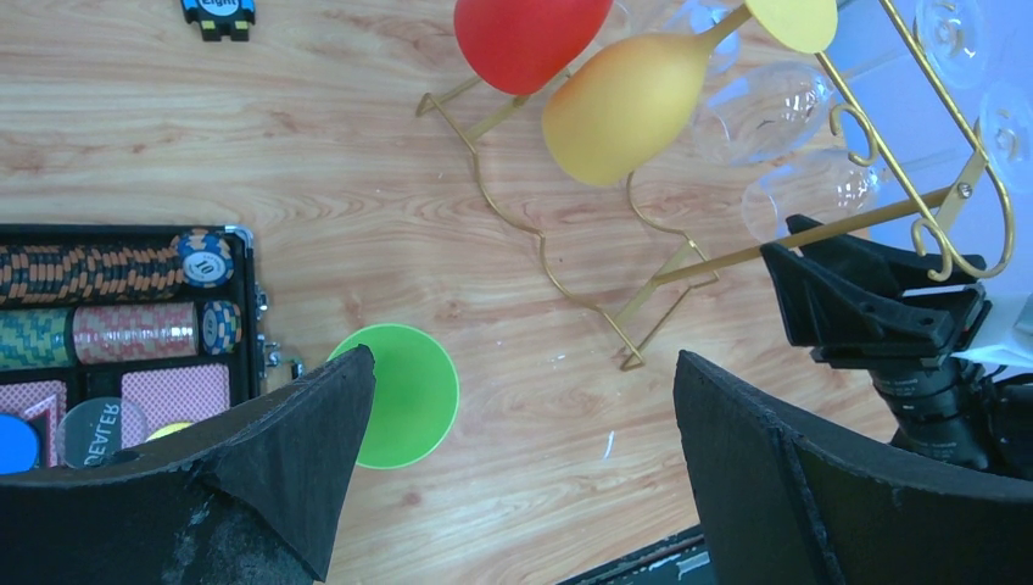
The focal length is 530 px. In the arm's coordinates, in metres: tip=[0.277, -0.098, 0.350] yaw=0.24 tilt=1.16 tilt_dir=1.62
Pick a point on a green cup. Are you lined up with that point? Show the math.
Green cup: at (414, 413)
Going straight down, the gripper lands at: (359, 399)
Offset right in the picture ≈ 0.017 m
Offset up in the picture ≈ -0.013 m
Picture right, in the arm's axes = (cos(yaw), sin(yaw)) = (cos(0.24), sin(0.24)) = (0.971, 0.238)
Picture up, in the arm's axes = (-sin(yaw), cos(yaw)) = (-0.238, 0.971)
Move = offset right · picture right + offset up · picture up = 0.017 · (0.971, 0.238) + (-0.013) · (-0.238, 0.971) = (0.020, -0.009) m
Goal = tip + move = (0.277, -0.098) + (0.020, -0.009) = (0.297, -0.107) m
Length of the move = √(0.020² + (-0.009)²) = 0.022 m
Lined up (within 0.02 m)? 0.022 ≥ 0.02, so no
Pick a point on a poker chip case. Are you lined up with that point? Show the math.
Poker chip case: at (130, 322)
Going straight down, the gripper lands at: (359, 399)
Offset right in the picture ≈ -0.162 m
Offset up in the picture ≈ 0.046 m
Picture right, in the arm's axes = (cos(yaw), sin(yaw)) = (cos(0.24), sin(0.24)) = (0.971, 0.238)
Picture up, in the arm's axes = (-sin(yaw), cos(yaw)) = (-0.238, 0.971)
Move = offset right · picture right + offset up · picture up = -0.162 · (0.971, 0.238) + 0.046 · (-0.238, 0.971) = (-0.168, 0.006) m
Goal = tip + move = (0.277, -0.098) + (-0.168, 0.006) = (0.109, -0.092) m
Length of the move = √((-0.168)² + 0.006²) = 0.168 m
Lined up (within 0.02 m)? 0.168 ≥ 0.02, so no
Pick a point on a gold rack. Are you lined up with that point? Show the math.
Gold rack: at (948, 198)
Going straight down, the gripper lands at: (359, 399)
Offset right in the picture ≈ 0.265 m
Offset up in the picture ≈ 0.105 m
Picture right, in the arm's axes = (cos(yaw), sin(yaw)) = (cos(0.24), sin(0.24)) = (0.971, 0.238)
Picture up, in the arm's axes = (-sin(yaw), cos(yaw)) = (-0.238, 0.971)
Move = offset right · picture right + offset up · picture up = 0.265 · (0.971, 0.238) + 0.105 · (-0.238, 0.971) = (0.232, 0.165) m
Goal = tip + move = (0.277, -0.098) + (0.232, 0.165) = (0.509, 0.067) m
Length of the move = √(0.232² + 0.165²) = 0.285 m
Lined up (within 0.02 m)? 0.285 ≥ 0.02, so no
